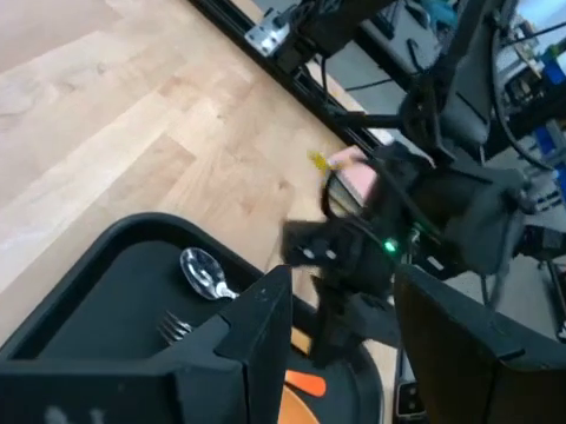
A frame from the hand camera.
For the spot at (x=452, y=143) versus the spot at (x=264, y=279), closer to the camera is the spot at (x=264, y=279).
In terms of distance to the camera, between the spot at (x=43, y=28) and the spot at (x=380, y=101) the larger belongs to the spot at (x=380, y=101).
The difference in camera distance, the spot at (x=386, y=244) minus the spot at (x=382, y=330), is 43 millimeters.
Measured in 3D, the distance from the spot at (x=367, y=254) to the spot at (x=452, y=143) is 113 millimeters.
From the spot at (x=382, y=330) to the spot at (x=386, y=244) it is 73 millimeters.
